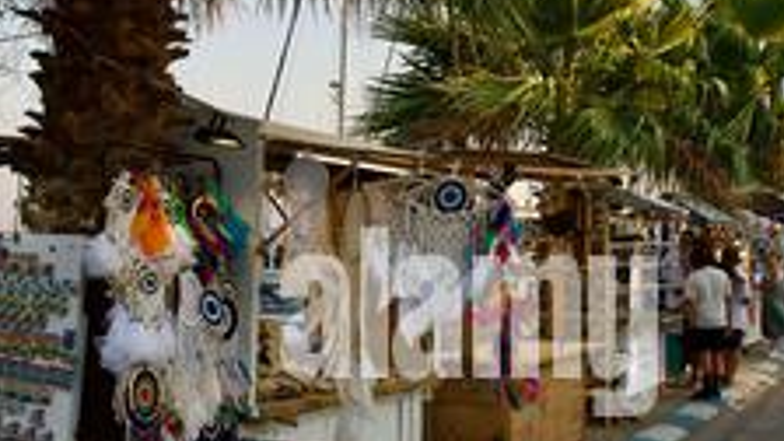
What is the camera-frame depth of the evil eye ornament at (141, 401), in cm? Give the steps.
Edges: (144, 368), (142, 426)
Physical size across the line of sight ≈ 21.8 cm
Size in pixels = √((144 - 142)² + (426 - 368)²) = 58 px
Focal length ≈ 1250 px
Distance from the camera = focal length · physical size / size in pixels = 1250 · 21.8 / 58 = 469.8 cm
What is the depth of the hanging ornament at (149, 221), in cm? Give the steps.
Edges: (152, 173), (151, 258)
Physical size across the line of sight ≈ 31.5 cm
Size in pixels = √((152 - 151)² + (258 - 173)²) = 85 px
Distance from the camera = focal length · physical size / size in pixels = 1250 · 31.5 / 85 = 463.2 cm
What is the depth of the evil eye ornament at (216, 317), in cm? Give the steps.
Edges: (218, 290), (218, 338)
Physical size across the line of sight ≈ 19.6 cm
Size in pixels = 338 - 290 = 48 px
Distance from the camera = focal length · physical size / size in pixels = 1250 · 19.6 / 48 = 510.4 cm
